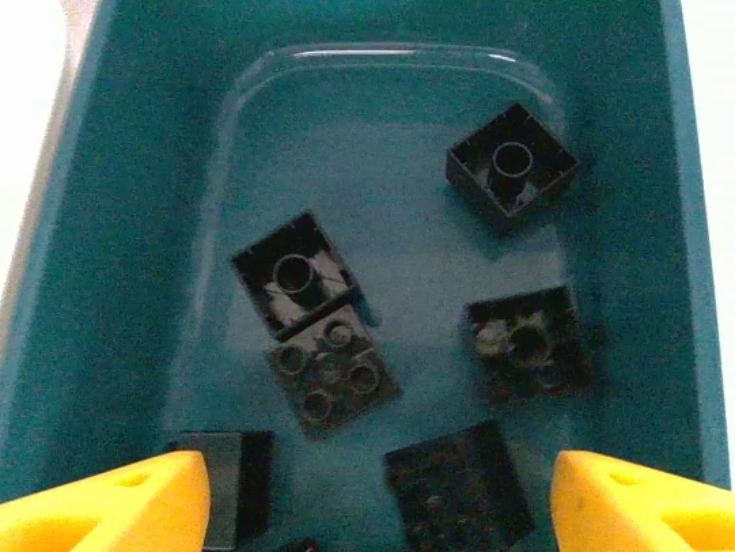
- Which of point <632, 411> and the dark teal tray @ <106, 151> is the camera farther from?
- The dark teal tray @ <106, 151>.
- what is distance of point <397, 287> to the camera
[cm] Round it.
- Approx. 19 cm.
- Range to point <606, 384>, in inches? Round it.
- Approx. 6 in.
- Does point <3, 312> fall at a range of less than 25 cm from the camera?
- Yes.
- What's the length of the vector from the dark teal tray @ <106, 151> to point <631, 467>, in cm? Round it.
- Approx. 16 cm.
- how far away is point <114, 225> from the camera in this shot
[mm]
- Approx. 164 mm.
